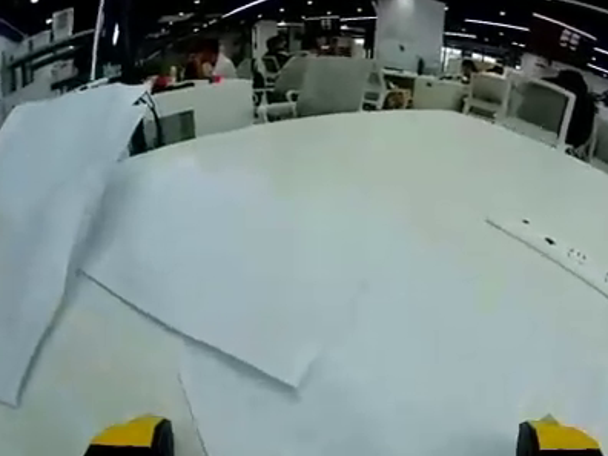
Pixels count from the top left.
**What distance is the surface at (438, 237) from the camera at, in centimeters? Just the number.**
23.1

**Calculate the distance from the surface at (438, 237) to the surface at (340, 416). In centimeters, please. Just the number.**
16.3

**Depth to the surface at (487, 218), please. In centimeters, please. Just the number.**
25.9

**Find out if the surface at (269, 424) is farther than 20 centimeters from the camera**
Nope

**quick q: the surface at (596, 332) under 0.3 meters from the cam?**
Yep

